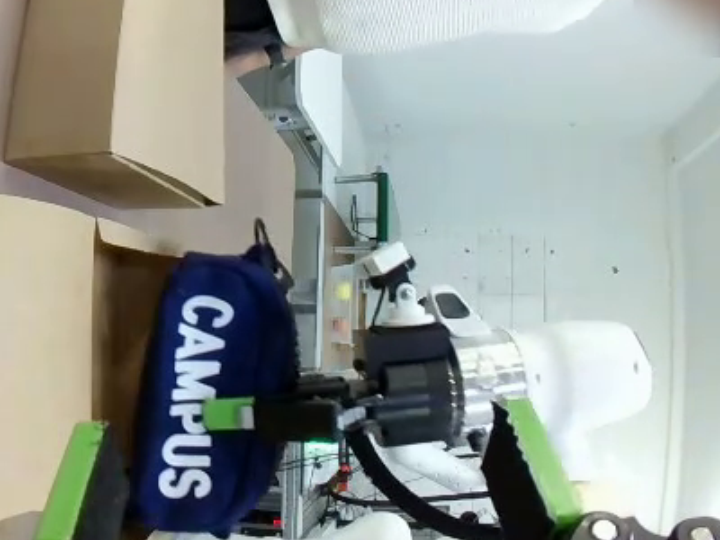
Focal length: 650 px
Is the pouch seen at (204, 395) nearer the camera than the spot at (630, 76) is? Yes
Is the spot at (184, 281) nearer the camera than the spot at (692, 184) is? Yes
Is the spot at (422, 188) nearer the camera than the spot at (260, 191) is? No
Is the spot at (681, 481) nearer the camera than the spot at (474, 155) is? Yes
